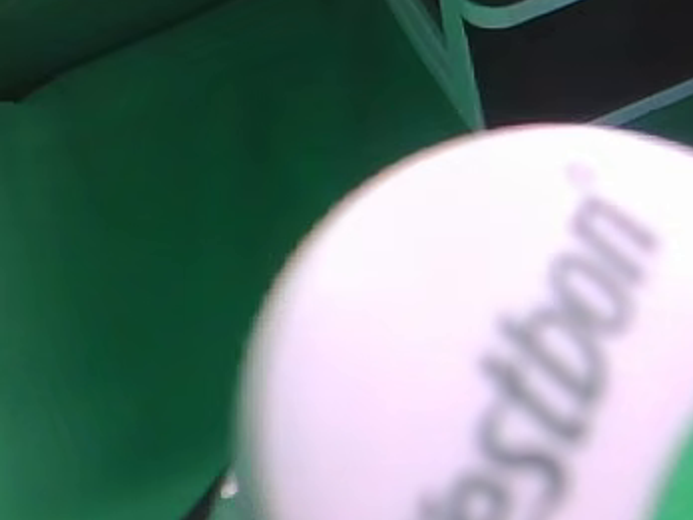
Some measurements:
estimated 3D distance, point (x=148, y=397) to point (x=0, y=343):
10 cm
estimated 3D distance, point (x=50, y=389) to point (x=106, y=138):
17 cm
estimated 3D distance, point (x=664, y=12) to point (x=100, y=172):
33 cm
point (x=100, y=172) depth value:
59 cm
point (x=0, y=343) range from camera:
53 cm
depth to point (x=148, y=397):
49 cm
